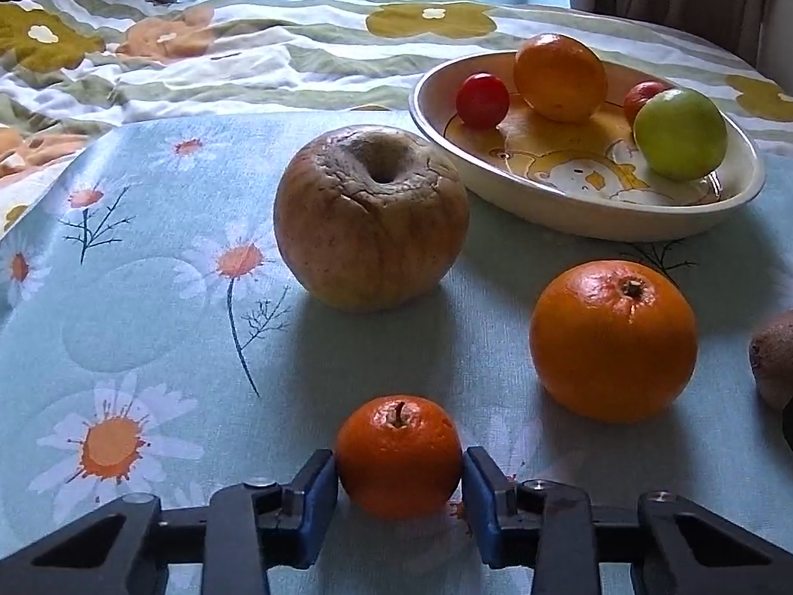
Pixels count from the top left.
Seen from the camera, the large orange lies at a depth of 159mm.
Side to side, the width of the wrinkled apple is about 69mm.
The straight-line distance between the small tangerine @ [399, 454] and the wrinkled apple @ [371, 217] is 78mm.
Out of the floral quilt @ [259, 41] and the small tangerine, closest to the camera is the small tangerine.
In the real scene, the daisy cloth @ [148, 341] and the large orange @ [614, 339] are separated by 175mm, point to point.
